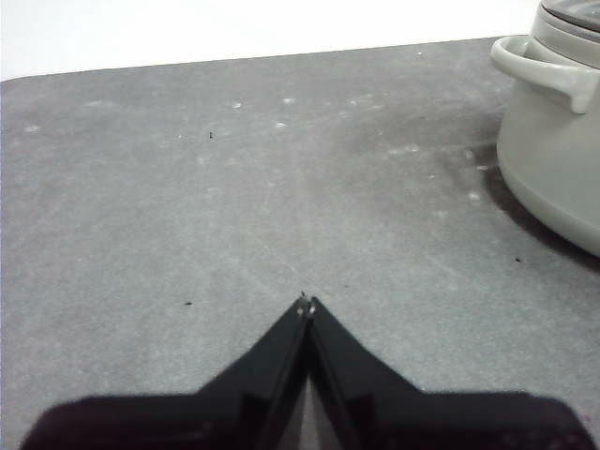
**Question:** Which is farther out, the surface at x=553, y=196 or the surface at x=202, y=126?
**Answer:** The surface at x=202, y=126

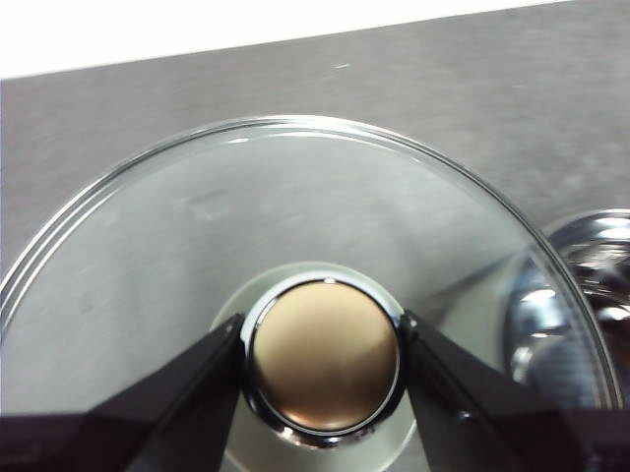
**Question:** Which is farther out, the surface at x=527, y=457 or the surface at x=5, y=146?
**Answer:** The surface at x=5, y=146

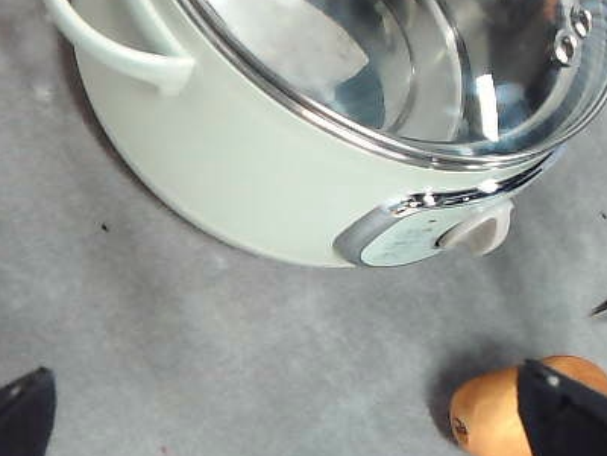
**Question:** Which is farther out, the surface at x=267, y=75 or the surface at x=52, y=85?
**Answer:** The surface at x=52, y=85

